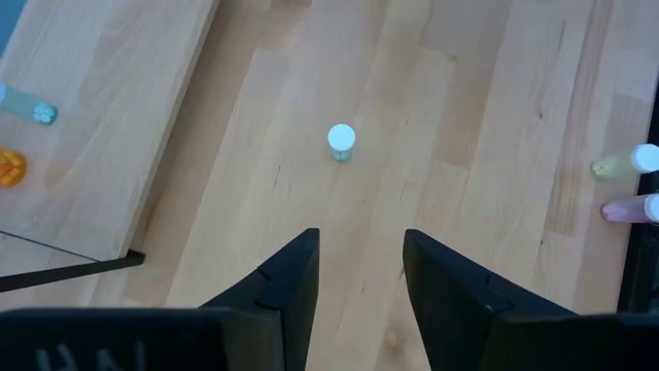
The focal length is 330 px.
The pink bottle located at (x=636, y=209) would linger in the frame longest under a pan in which direction, right or left?
Answer: right
To swap the places of the white round cap located at (x=342, y=133) and the pink bottle located at (x=636, y=209), which way in the image must the pink bottle located at (x=636, y=209) move, right or left?
Answer: left
If you spun the picture half a turn, which of the pink bottle located at (x=636, y=209) or the white round cap located at (x=342, y=133) would sit higher in the frame?
Answer: the pink bottle
